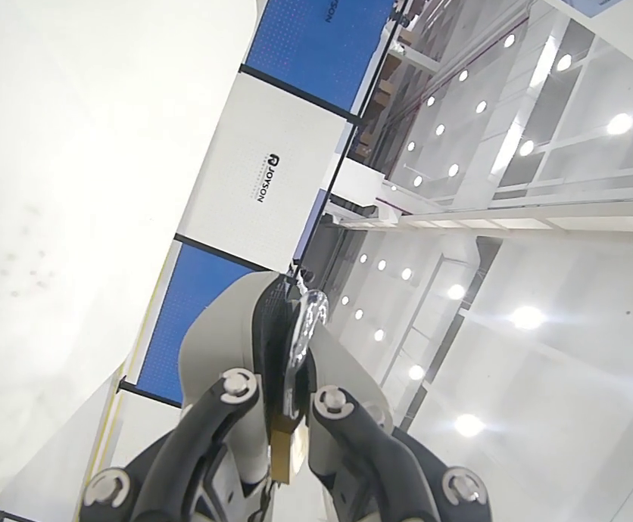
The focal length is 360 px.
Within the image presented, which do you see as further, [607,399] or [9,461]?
[607,399]

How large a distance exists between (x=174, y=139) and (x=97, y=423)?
343.1 centimetres

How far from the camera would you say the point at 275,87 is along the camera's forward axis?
295.1cm

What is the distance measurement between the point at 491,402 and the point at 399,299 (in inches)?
172.28

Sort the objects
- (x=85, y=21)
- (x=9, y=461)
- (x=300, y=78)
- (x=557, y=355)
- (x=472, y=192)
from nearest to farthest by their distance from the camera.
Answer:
(x=85, y=21)
(x=9, y=461)
(x=300, y=78)
(x=557, y=355)
(x=472, y=192)

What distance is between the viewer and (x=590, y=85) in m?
8.074

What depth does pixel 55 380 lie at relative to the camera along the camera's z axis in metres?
0.331

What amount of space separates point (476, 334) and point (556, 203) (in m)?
3.737

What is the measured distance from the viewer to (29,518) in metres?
2.017

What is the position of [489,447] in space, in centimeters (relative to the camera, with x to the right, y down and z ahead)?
(409.7, 436.1, 812.4)

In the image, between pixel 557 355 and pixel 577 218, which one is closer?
pixel 577 218

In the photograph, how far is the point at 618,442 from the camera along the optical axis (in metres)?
6.127

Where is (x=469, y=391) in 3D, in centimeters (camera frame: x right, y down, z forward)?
(395.9, 334.0, 911.5)

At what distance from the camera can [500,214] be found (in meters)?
8.686

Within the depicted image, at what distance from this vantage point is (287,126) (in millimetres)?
3001

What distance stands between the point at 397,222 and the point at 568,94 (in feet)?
18.208

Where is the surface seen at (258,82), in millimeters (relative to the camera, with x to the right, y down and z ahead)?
(-449, -1363, 2939)

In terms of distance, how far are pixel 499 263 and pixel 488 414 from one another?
3850mm

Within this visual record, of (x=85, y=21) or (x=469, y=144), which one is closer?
(x=85, y=21)

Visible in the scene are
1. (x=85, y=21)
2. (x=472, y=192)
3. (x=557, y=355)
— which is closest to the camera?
(x=85, y=21)

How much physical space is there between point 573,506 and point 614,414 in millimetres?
1930

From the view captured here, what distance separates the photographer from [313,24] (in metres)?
2.893

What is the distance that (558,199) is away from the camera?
312.39 inches
